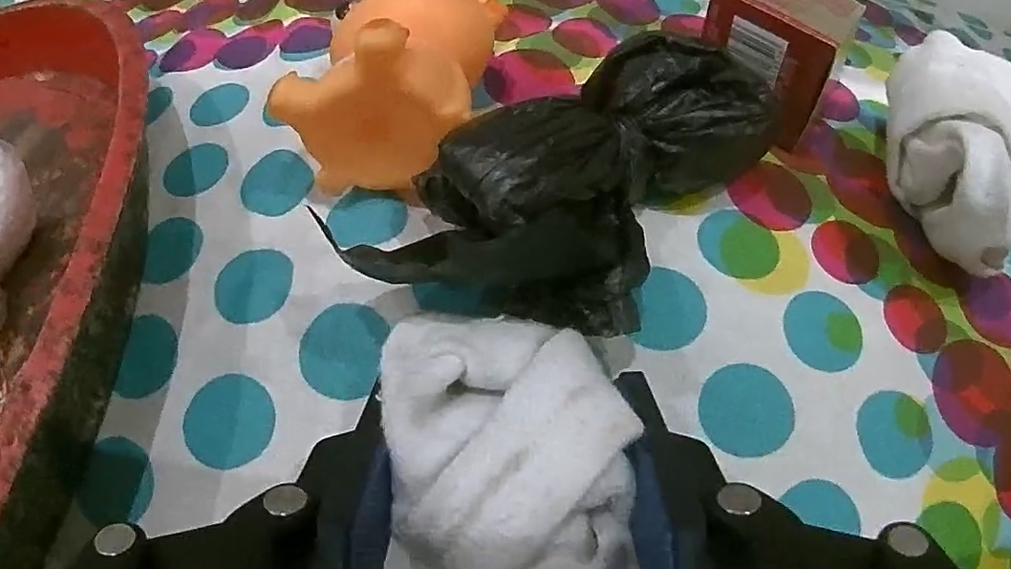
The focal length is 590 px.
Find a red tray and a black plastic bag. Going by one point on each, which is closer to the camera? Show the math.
Red tray: pixel (29, 390), depth: about 8.4 cm
Black plastic bag: pixel (539, 183), depth: about 12.2 cm
Comparison: 8.4 < 12.2
Closer to the camera: red tray
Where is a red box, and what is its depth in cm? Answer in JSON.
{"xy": [778, 19], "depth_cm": 15.4}
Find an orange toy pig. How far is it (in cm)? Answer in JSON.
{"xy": [411, 49], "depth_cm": 13.1}
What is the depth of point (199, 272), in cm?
14.8
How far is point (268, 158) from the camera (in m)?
0.175
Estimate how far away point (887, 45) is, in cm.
22.9
